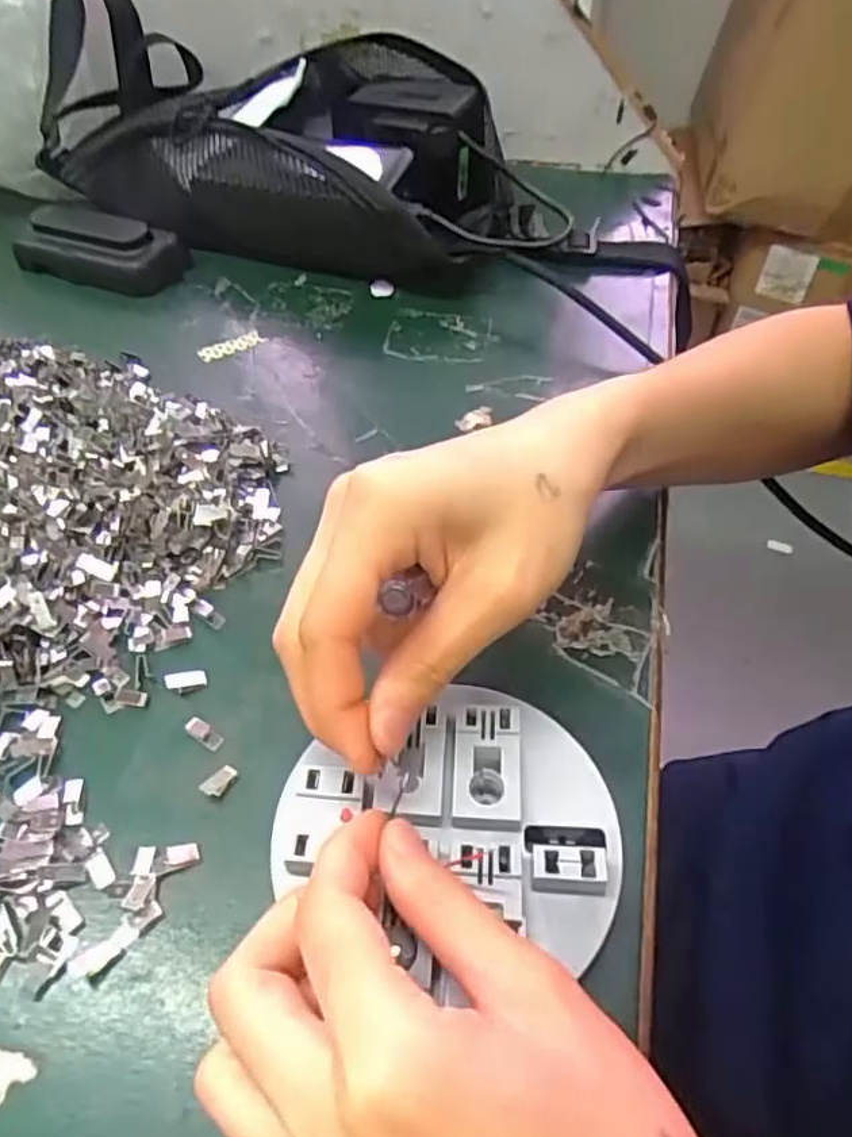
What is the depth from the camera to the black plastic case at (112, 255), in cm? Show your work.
Edge pixels: (27, 228), (187, 270)
Actual size across the line of sight ~ 10.2 cm
Size in the image = sqrt((187 - 27)**2 + (270 - 228)**2) = 165 px
Focal length ~ 760 px
Distance from the camera = focal length * actual size / size in the image = 760 * 10.2 / 165 = 47.0 cm
